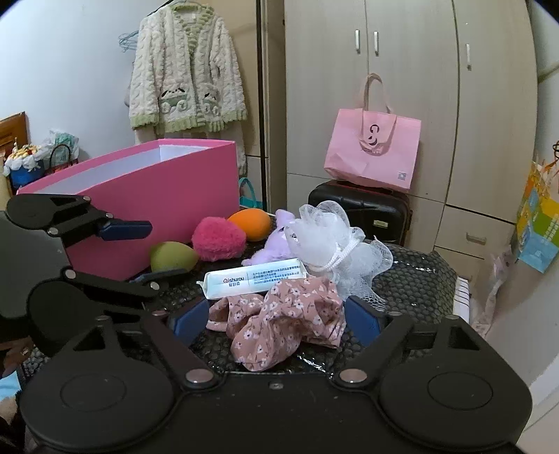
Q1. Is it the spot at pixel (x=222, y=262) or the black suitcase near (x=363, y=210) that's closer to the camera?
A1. The spot at pixel (x=222, y=262).

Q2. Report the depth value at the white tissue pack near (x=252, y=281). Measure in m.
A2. Roughly 0.198m.

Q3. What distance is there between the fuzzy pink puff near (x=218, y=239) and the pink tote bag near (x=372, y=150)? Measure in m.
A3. Roughly 0.724m.

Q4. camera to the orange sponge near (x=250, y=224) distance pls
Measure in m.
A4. Roughly 0.299m.

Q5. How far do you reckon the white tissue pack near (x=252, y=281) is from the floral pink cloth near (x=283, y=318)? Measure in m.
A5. Roughly 0.057m.

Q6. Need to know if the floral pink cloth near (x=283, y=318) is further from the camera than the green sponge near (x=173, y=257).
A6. No.

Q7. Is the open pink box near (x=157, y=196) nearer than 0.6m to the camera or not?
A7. Yes.

